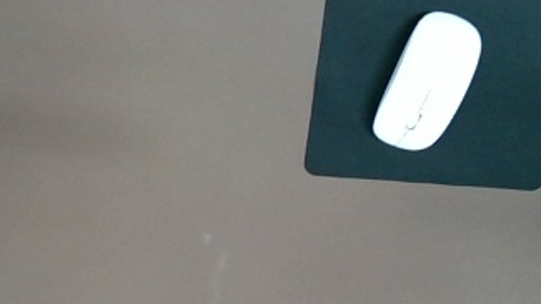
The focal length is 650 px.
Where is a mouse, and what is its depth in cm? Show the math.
Position in the image: (426, 78)
Opposite edges: (397, 146), (461, 19)
Apparent size = sqrt((461 - 397)^2 + (146 - 19)^2) = 142 px
Actual size: about 11.0 cm
Depth = focal length * actual size / apparent size = 650 * 11.0 / 142 = 50.4 cm
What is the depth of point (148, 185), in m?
0.54
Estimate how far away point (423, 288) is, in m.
0.57
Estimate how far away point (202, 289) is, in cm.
57.2
